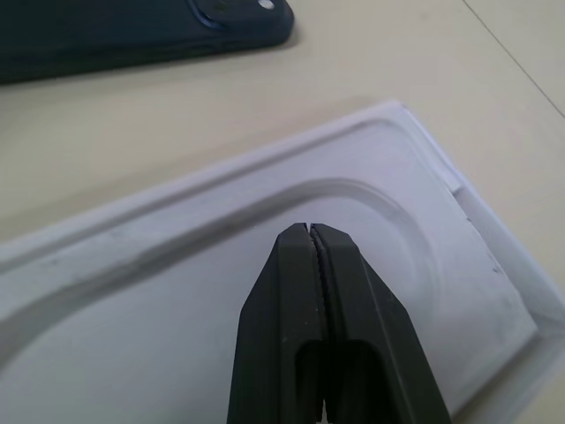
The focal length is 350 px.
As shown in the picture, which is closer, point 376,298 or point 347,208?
point 376,298

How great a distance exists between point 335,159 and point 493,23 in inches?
7.37

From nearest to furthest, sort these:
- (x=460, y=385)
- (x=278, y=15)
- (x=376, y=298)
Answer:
(x=376, y=298) → (x=460, y=385) → (x=278, y=15)

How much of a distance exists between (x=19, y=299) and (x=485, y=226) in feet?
0.464

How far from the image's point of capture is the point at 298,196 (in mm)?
109

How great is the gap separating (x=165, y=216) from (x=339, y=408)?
0.198 ft

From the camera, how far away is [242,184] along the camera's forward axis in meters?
0.102

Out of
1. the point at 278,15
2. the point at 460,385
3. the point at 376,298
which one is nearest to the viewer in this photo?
the point at 376,298

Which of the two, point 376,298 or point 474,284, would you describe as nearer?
point 376,298

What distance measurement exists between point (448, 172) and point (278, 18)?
0.295 ft

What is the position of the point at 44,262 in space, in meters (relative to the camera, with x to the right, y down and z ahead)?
(-0.054, 0.012, 0.079)

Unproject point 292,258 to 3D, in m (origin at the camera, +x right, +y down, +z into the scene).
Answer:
(0.003, 0.010, 0.074)

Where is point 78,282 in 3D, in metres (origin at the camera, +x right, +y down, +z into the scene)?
(-0.046, 0.016, 0.080)

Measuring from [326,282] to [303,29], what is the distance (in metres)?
0.128

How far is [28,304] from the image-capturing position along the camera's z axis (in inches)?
2.98

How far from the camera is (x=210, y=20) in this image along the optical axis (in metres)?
0.126

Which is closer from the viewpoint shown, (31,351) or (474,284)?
(31,351)

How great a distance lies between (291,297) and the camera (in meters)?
0.064

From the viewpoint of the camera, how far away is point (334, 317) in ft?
0.203

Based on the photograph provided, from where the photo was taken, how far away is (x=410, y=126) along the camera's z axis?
0.133 meters

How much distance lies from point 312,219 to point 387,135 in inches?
1.87

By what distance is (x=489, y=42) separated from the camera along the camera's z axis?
210 millimetres

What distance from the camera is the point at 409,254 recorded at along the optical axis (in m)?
0.111
